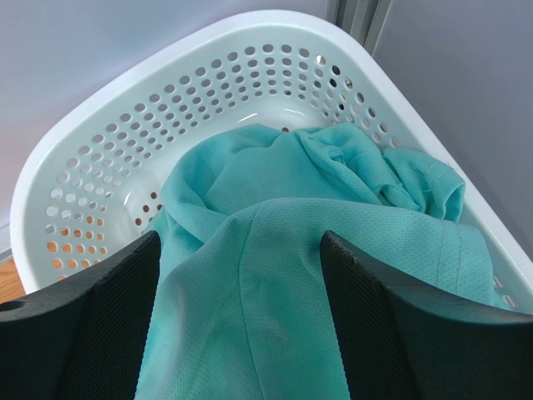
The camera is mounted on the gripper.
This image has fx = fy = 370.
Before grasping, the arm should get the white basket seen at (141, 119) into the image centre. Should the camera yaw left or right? Left.
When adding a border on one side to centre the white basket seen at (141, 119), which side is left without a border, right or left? Right.
